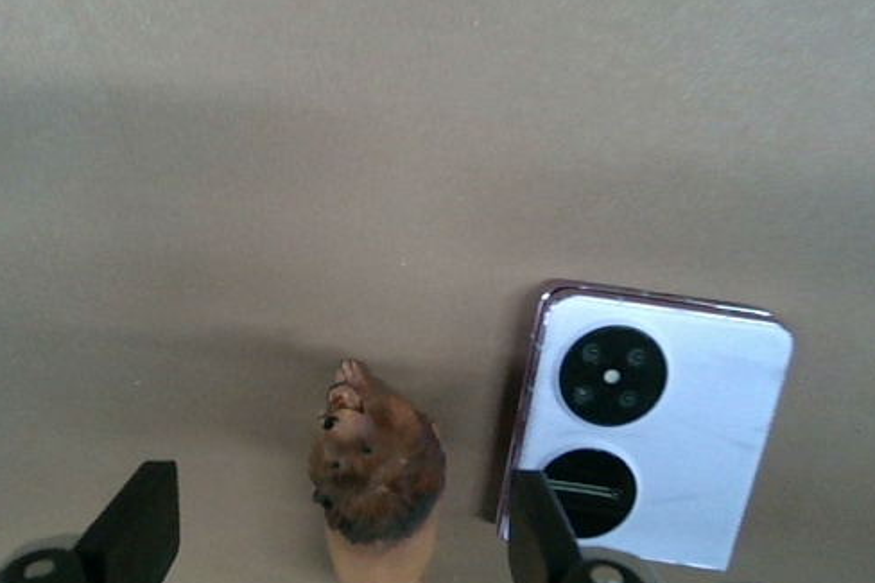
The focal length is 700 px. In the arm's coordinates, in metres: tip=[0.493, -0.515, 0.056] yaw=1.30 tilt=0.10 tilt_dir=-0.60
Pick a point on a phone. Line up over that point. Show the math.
Phone: at (651, 390)
Going straight down, the gripper lands at: (343, 521)
Error right in the picture ≈ 0.086 m
Error up in the picture ≈ 0.015 m
Picture right, in the arm's axes = (cos(yaw), sin(yaw)) = (cos(1.30), sin(1.30)) = (0.267, 0.964)
Picture up, in the arm's axes = (-sin(yaw), cos(yaw)) = (-0.964, 0.267)
Move = error right × picture right + error up × picture up = 0.086 × (0.267, 0.964) + 0.015 × (-0.964, 0.267) = (0.009, 0.087) m
Target = tip + move = (0.493, -0.515) + (0.009, 0.087) = (0.502, -0.428) m
Length of the move = √(0.009² + 0.087²) = 0.087 m
Lined up to begin with (within 0.02 m)? 0.087 ≥ 0.02, so no
